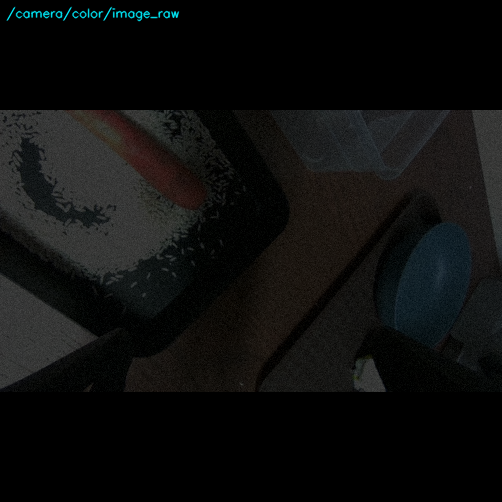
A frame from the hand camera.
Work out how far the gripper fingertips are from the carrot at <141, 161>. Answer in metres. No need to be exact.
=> 0.16
